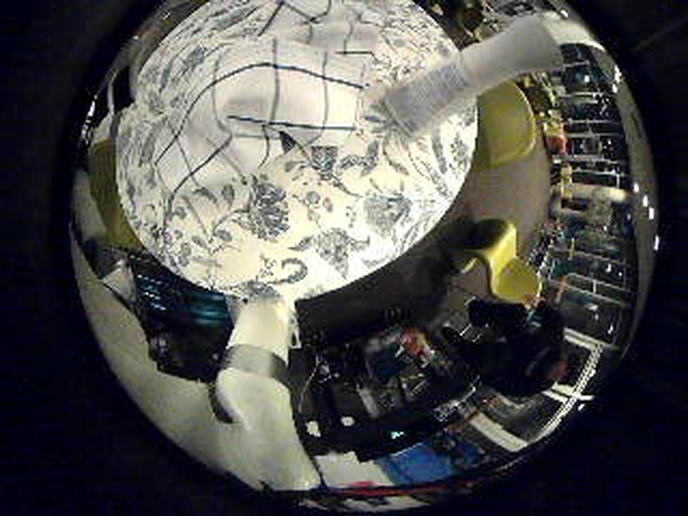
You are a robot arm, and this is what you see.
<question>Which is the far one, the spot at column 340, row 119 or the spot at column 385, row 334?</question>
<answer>spot at column 385, row 334</answer>
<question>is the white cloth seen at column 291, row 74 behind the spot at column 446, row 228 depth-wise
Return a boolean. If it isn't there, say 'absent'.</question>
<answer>False</answer>
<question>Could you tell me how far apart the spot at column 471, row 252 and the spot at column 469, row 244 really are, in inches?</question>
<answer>11.0</answer>
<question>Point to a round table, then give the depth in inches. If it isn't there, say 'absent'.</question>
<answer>column 323, row 235, 9.3in</answer>
